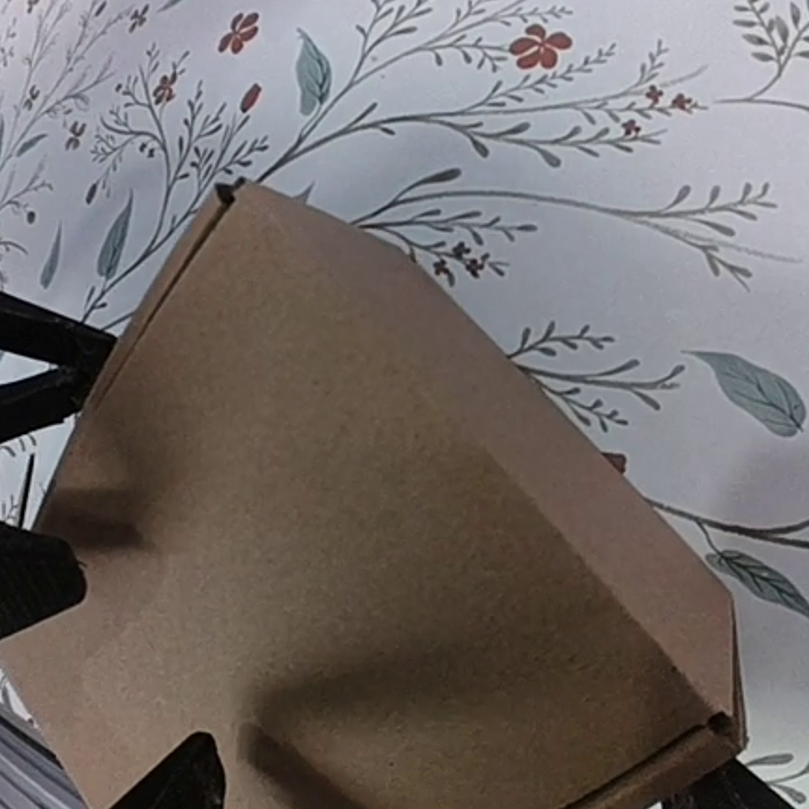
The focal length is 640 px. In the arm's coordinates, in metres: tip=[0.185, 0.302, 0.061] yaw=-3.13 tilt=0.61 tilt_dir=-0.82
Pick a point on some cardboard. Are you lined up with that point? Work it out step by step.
Cardboard: at (366, 562)
Spot straight below the gripper: (440, 767)
Error right in the image ≈ -0.006 m
Error up in the image ≈ 0.035 m
Image right, in the arm's axes = (cos(yaw), sin(yaw)) = (cos(-3.13), sin(-3.13)) = (-1.000, -0.012)
Image up, in the arm's axes = (-sin(yaw), cos(yaw)) = (0.012, -1.000)
Move = error right · image right + error up · image up = -0.006 · (-1.000, -0.012) + 0.035 · (0.012, -1.000) = (0.006, -0.035) m
Target = tip + move = (0.185, 0.302) + (0.006, -0.035) = (0.191, 0.267) m
Length of the move = √(0.006² + (-0.035)²) = 0.036 m
Lined up (within 0.02 m)? 0.036 ≥ 0.02, so no
